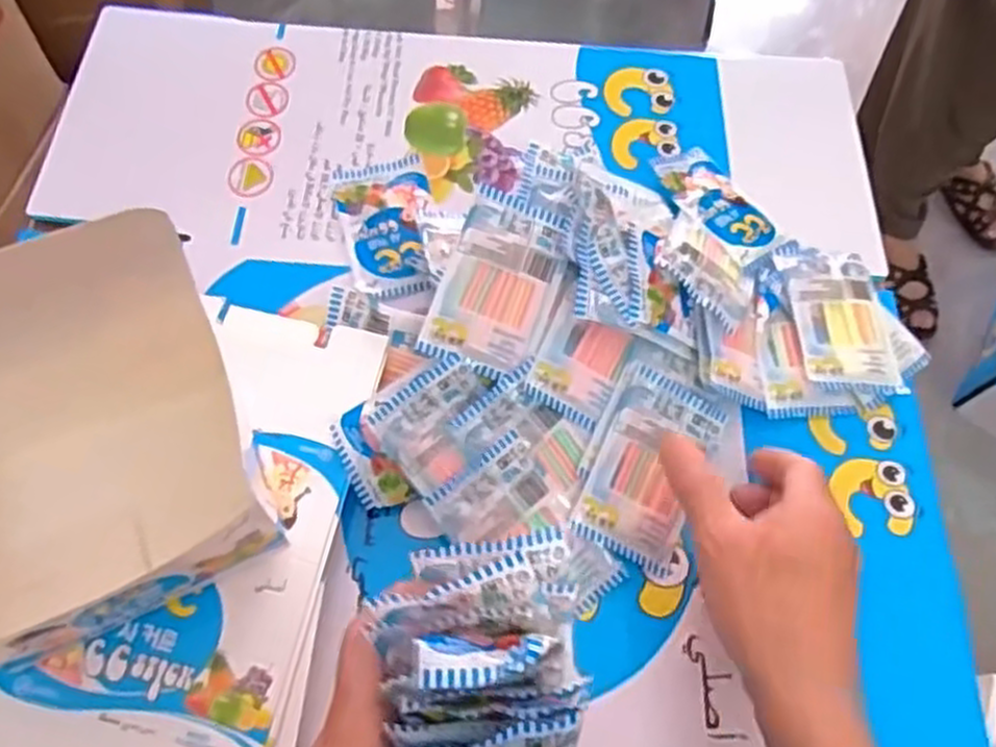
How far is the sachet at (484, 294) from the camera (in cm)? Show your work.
Endpoints: (528, 214), (471, 362)
Actual span ≈ 9.2 cm
Apparent span = √((528 − 471)² + (362 − 214)²) = 159 px
Focal length ≈ 810 px
Distance from the camera = focal length × actual span / apparent span = 810 × 9.2 / 159 = 46.9 cm
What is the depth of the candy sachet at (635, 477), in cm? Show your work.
Endpoints: (691, 386), (606, 548)
Actual span ≈ 10.5 cm
Apparent span = √((691 − 606)² + (548 − 386)²) = 183 px
Distance from the camera = focal length × actual span / apparent span = 810 × 10.5 / 183 = 46.5 cm
